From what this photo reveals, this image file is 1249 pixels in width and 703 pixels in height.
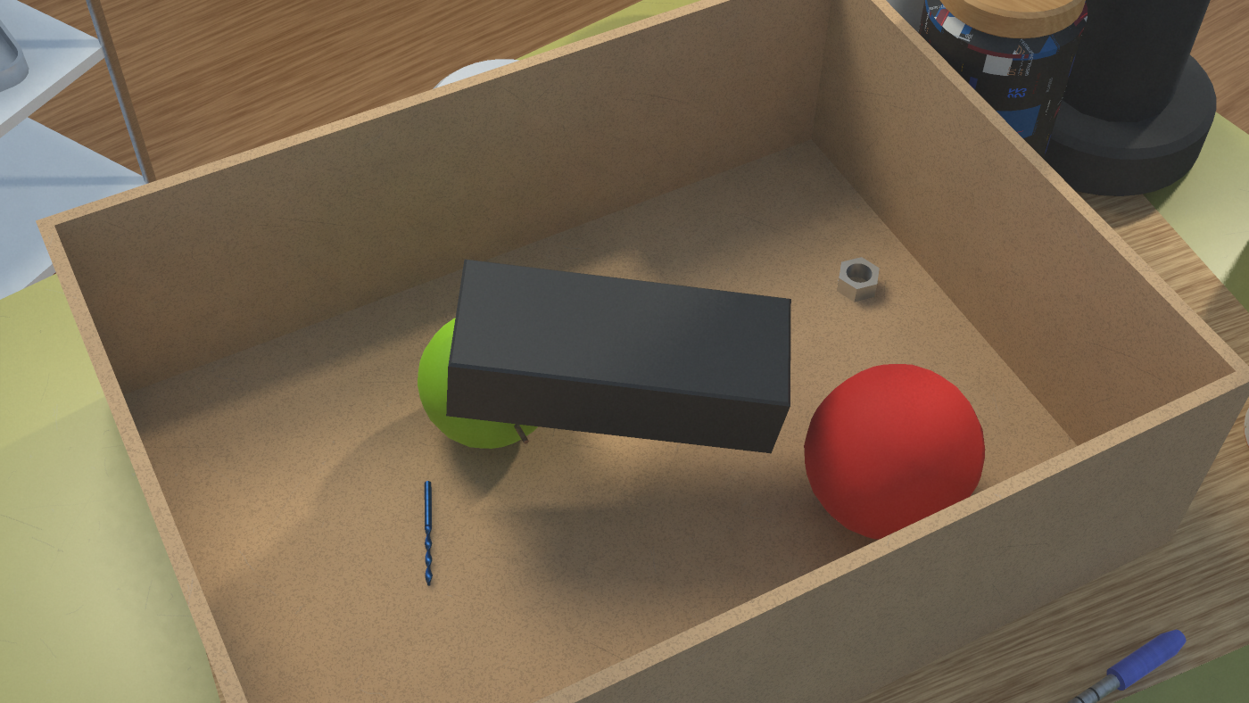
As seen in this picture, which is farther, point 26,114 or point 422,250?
point 26,114

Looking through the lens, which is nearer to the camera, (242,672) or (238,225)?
(242,672)

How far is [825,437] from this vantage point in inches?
25.58

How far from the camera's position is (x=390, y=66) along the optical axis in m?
2.10

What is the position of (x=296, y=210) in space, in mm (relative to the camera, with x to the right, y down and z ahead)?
(-150, -65, 702)

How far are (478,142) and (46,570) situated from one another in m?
0.27

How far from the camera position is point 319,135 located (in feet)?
2.22

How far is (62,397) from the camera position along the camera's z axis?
0.74 meters

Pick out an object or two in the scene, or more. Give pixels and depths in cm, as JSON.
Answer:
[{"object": "plug", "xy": [1134, 666], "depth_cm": 64.0}]

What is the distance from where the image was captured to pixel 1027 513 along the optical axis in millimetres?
583

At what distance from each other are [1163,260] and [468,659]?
418 mm

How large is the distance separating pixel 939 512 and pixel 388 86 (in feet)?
5.35

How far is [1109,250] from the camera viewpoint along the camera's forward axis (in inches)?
25.37

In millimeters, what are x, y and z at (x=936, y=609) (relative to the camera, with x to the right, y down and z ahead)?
(124, 102, 610)

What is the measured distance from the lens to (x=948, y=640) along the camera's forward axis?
64.4 centimetres

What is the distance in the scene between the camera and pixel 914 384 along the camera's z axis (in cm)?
64.4

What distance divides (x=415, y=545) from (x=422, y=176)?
0.572 feet
